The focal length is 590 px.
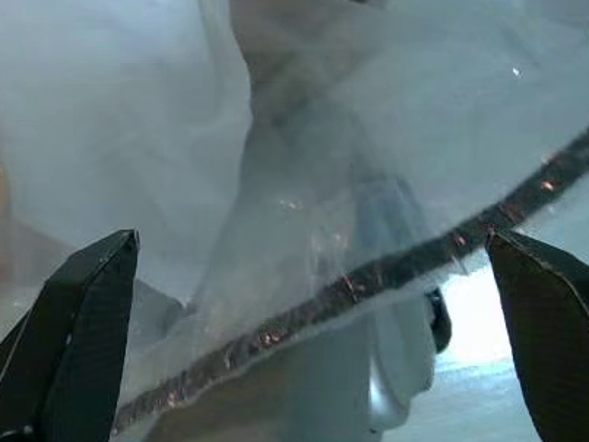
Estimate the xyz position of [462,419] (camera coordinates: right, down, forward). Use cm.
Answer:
(16.0, 18.8, 59.5)

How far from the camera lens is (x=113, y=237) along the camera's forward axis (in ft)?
0.33

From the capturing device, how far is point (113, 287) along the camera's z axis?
0.09 m

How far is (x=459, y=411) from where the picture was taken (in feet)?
1.95

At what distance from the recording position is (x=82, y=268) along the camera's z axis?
0.09 metres

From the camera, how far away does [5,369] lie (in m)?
0.07

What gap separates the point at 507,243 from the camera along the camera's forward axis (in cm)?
10.2

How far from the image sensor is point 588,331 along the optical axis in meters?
0.08

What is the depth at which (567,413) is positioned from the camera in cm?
8.7

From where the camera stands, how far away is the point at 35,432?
0.07 meters
